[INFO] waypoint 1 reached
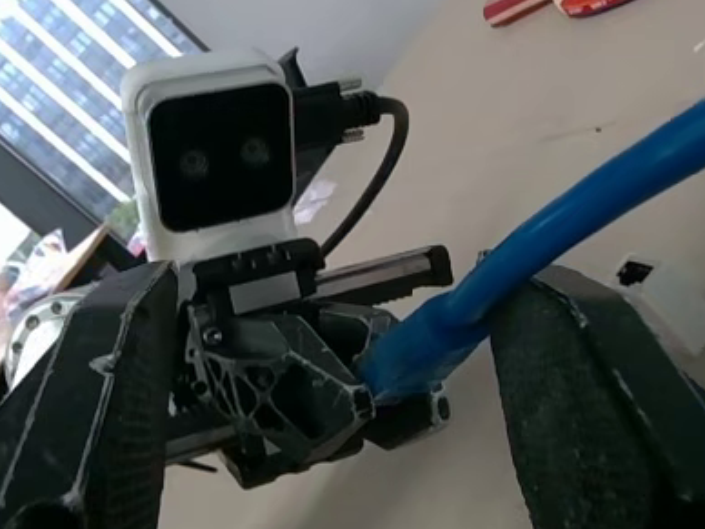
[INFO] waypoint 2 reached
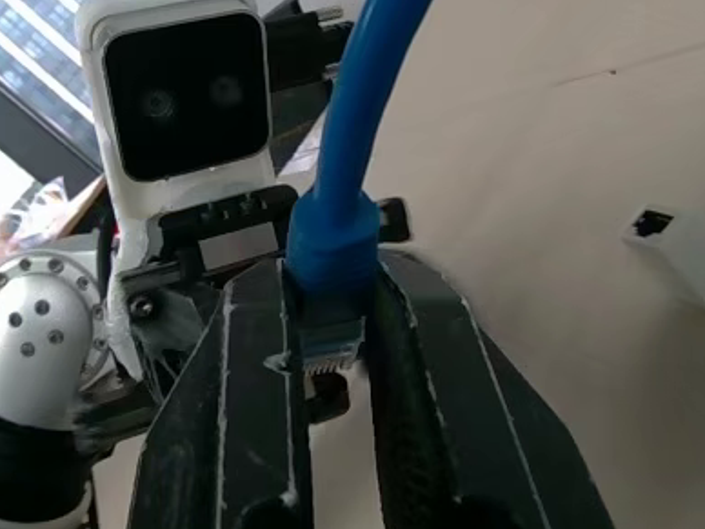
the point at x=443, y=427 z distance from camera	7 cm
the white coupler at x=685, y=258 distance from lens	24 cm
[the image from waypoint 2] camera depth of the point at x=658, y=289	27 cm
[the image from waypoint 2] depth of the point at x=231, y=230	19 cm
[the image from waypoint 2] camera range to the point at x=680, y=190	29 cm
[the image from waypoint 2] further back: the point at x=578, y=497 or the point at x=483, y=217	The point at x=483, y=217
